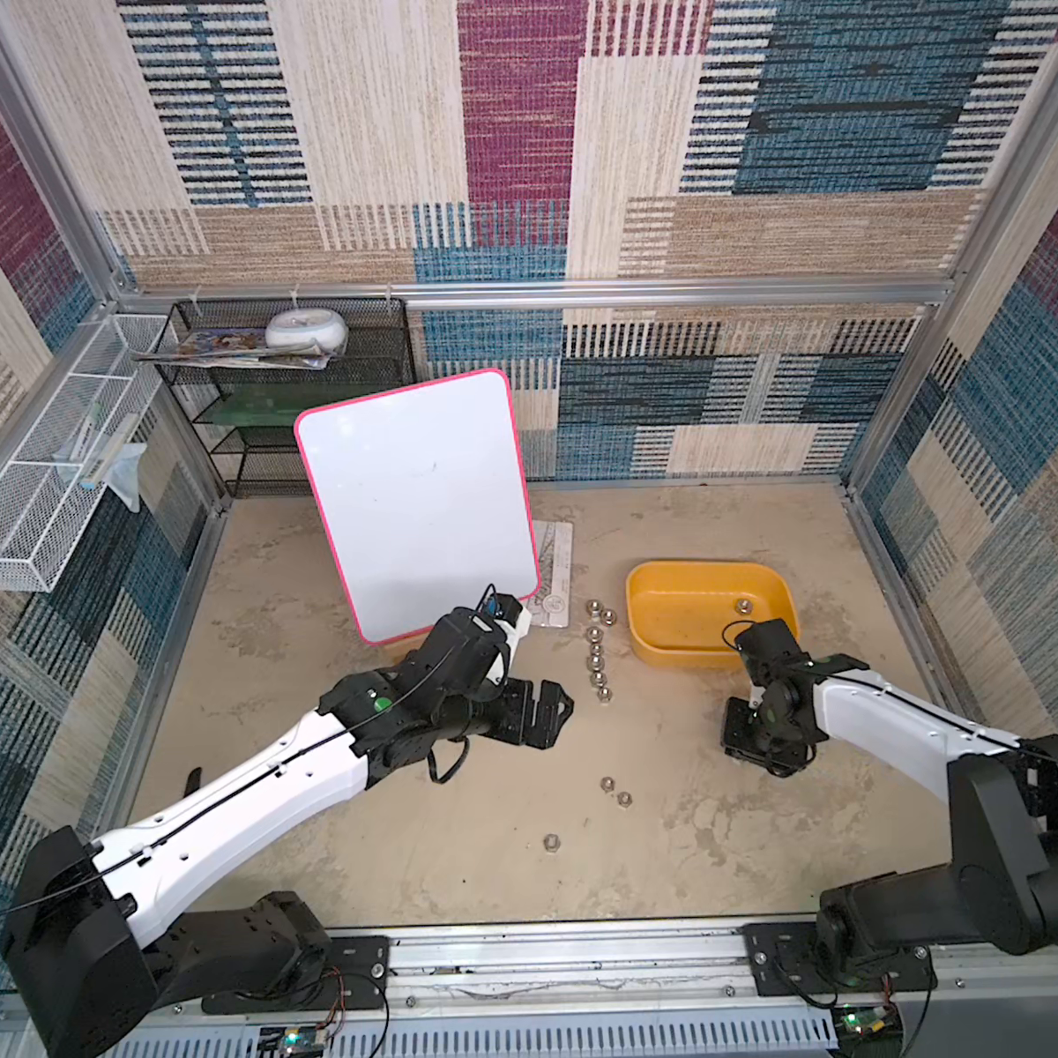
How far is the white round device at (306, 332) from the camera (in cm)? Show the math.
Endpoints: (265, 332), (347, 332)
Actual span ~ 11.3 cm
Apparent span = 347 - 265 = 82 px
Focal length ~ 670 px
Distance = focal length * actual span / apparent span = 670 * 11.3 / 82 = 92.3 cm
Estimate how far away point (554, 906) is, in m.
0.79
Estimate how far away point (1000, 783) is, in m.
0.45
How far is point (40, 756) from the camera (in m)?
0.80
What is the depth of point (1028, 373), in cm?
84.7
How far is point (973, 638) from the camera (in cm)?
97.2
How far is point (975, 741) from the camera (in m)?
0.50
